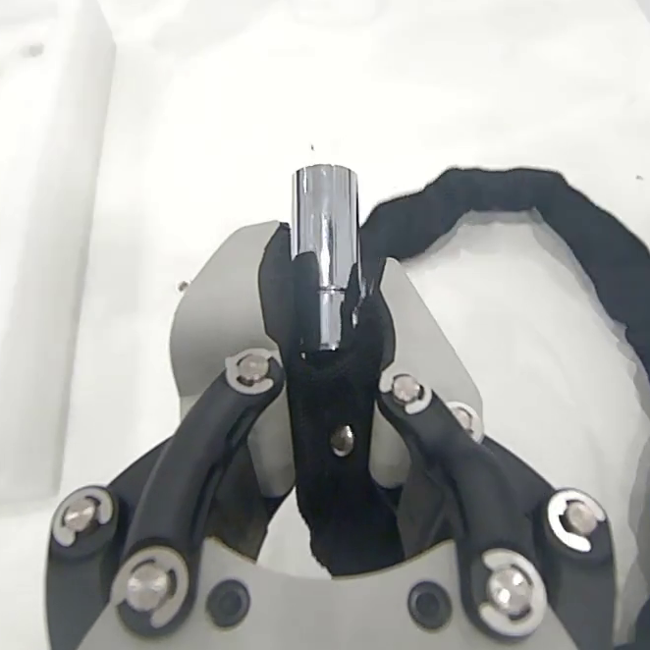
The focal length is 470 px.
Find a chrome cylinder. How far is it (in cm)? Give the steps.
Location: (325, 190)
Edges: (294, 259), (359, 256)
Size in the image = √((359 − 294)² + (259 − 256)²) = 65 px
True size ≈ 1.7 cm
Depth = focal length × true size ÷ size in the image = 470 × 1.7 ÷ 65 = 12.3 cm
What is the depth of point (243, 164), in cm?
26.2
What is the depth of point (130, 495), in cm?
7.7
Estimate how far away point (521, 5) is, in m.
0.326
